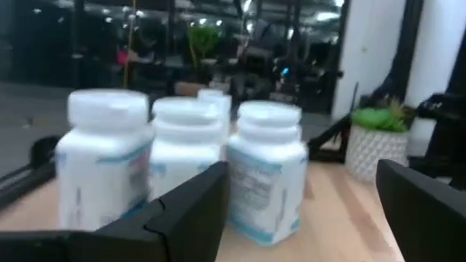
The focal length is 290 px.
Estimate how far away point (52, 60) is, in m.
3.618
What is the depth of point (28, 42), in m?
3.537
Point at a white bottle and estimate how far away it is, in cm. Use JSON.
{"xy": [103, 148], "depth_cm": 15.0}
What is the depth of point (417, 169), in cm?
82.1
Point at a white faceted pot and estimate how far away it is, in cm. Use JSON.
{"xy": [375, 145], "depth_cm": 66.7}
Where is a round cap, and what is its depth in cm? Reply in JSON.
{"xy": [101, 107], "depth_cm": 15.0}
